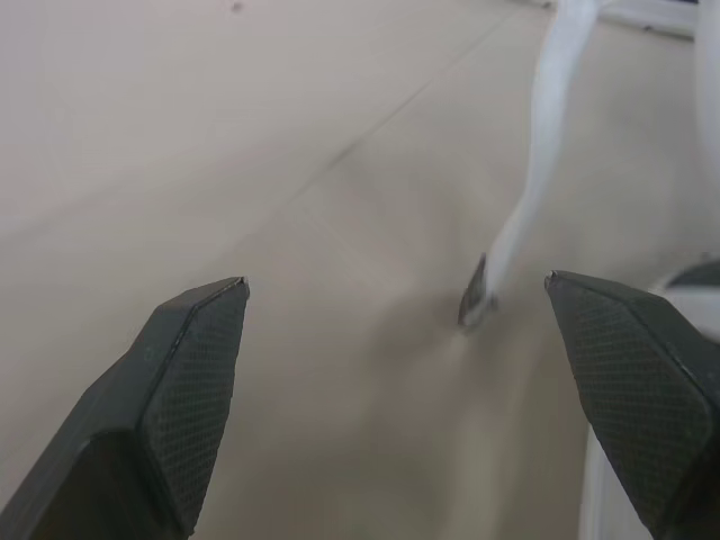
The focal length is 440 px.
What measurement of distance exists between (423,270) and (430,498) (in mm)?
82

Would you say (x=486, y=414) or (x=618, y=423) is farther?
(x=486, y=414)

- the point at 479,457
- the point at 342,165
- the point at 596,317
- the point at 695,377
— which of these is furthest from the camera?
the point at 342,165

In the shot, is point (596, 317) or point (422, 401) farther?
point (422, 401)

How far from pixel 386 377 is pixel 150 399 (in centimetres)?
8.8

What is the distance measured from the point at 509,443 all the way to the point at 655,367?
70 millimetres

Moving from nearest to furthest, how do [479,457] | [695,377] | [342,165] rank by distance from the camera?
[695,377]
[479,457]
[342,165]

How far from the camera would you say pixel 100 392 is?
0.198 ft

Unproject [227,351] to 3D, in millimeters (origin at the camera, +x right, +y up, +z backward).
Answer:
(-27, -17, -88)

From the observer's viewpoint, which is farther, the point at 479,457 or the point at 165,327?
the point at 479,457

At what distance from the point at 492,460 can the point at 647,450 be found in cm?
6.1

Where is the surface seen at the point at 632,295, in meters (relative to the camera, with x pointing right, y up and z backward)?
(0.047, -0.005, -0.076)

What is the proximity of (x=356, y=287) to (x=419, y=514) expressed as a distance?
0.077 metres

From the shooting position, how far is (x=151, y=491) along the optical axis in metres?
0.060

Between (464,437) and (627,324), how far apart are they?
2.69 inches

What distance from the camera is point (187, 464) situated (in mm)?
66

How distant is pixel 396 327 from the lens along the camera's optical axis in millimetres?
151

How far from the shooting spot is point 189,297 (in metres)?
0.081

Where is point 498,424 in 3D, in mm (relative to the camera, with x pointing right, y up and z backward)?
(40, -46, -129)

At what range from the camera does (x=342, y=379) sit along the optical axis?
5.27 inches

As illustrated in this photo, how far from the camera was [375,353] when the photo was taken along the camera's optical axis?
142mm

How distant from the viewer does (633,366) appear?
0.070 metres

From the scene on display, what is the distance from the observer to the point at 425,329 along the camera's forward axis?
0.151 meters
